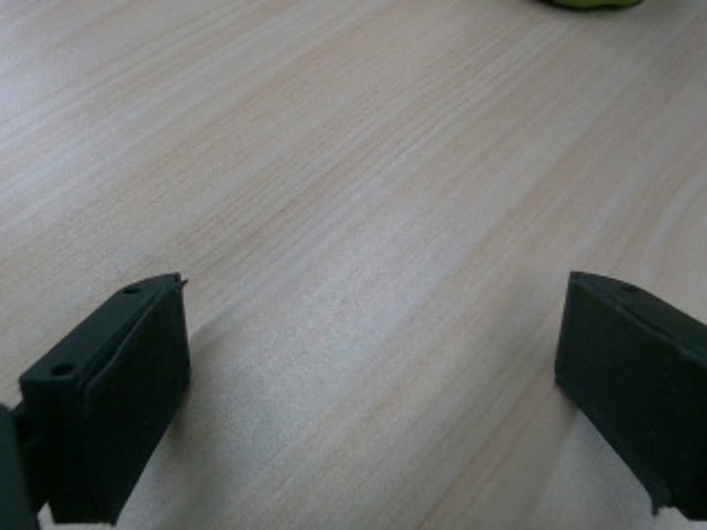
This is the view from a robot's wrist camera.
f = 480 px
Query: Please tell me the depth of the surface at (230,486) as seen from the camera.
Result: 94 millimeters, roughly.
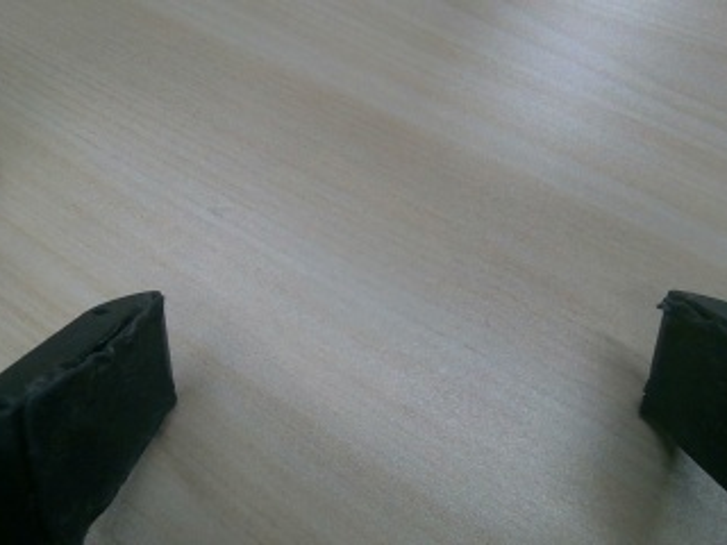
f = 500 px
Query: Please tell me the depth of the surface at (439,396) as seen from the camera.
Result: 100 millimeters, roughly.
